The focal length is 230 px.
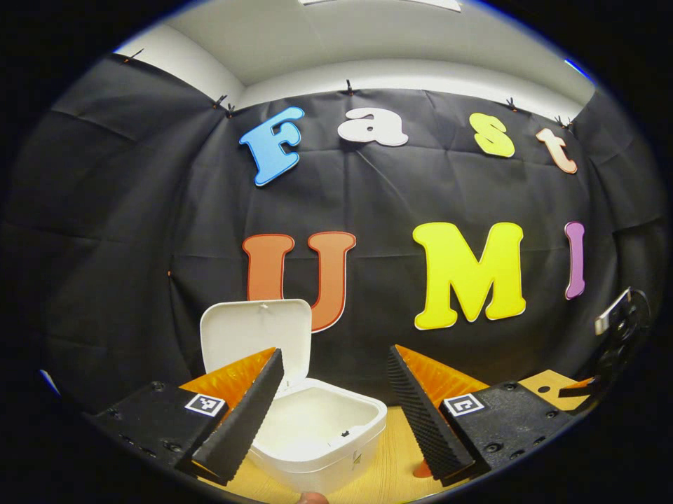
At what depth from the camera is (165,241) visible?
53.8 centimetres

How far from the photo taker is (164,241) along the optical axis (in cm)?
53.3

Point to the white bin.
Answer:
(315, 434)

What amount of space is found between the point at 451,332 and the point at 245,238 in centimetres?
60.4

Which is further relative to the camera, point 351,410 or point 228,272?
point 228,272

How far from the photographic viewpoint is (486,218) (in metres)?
0.530

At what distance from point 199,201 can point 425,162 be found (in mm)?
719

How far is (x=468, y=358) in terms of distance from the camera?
441mm

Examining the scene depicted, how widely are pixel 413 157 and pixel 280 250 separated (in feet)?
1.669

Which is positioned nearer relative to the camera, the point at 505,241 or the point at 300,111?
the point at 505,241

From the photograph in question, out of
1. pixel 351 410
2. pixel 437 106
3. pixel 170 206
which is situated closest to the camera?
pixel 351 410

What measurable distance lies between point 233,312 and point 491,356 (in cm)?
61.9

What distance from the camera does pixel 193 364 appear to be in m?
0.493

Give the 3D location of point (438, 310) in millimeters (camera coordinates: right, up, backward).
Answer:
(243, -157, -477)

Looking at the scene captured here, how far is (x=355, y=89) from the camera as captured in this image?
723 millimetres

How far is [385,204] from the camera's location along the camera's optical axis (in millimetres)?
573

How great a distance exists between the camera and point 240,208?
24.13 inches

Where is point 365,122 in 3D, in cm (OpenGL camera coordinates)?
(9.8, 51.5, -65.9)
